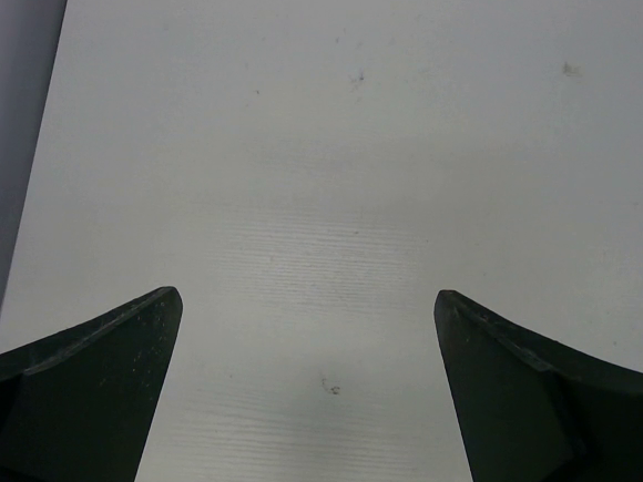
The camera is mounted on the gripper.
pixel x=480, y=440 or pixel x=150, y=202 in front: pixel x=480, y=440
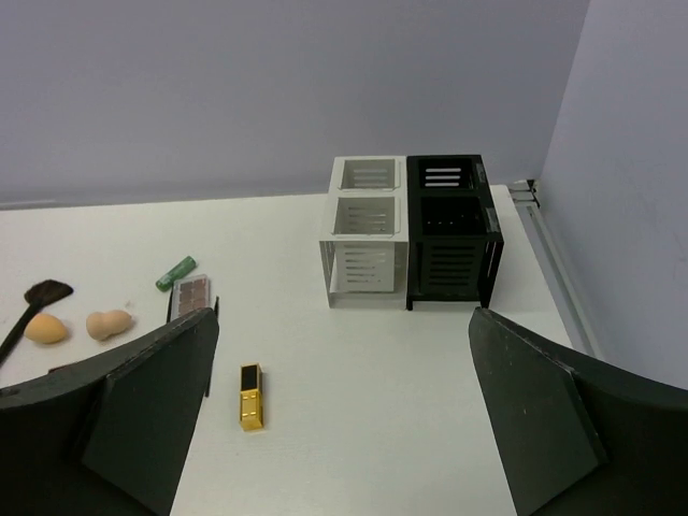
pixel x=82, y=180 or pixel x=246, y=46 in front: pixel x=246, y=46
